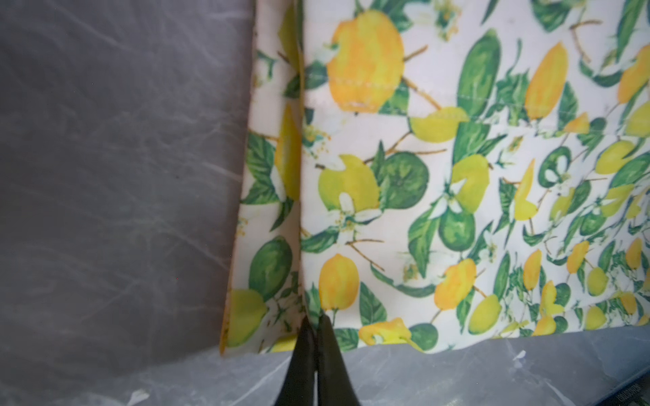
Q1. Compare the depth of pixel [506, 333] and pixel [71, 121]. Which is farther? Reply in plain English.
A1. Of pixel [506, 333] and pixel [71, 121], the more remote from the camera is pixel [506, 333].

Q2. Estimate depth: pixel [554, 222]. Reply in plain English.
A2. The distance between the lens and pixel [554, 222] is 13.4 cm.

Q3. Work out whether pixel [110, 52] or pixel [556, 134] is the more distant one. Reply in plain English.
A3. Between pixel [556, 134] and pixel [110, 52], the one that lies farther from the camera is pixel [556, 134].

Q4. Estimate the camera's range to pixel [213, 59]. Reply in plain English.
A4. The camera sees pixel [213, 59] at a depth of 7.0 cm.

Q5. I need the actual distance from pixel [554, 222] to pixel [213, 59], not the on-screen one. Reply in plain English.
A5. The 3D distance between pixel [554, 222] and pixel [213, 59] comes to 19.1 cm.

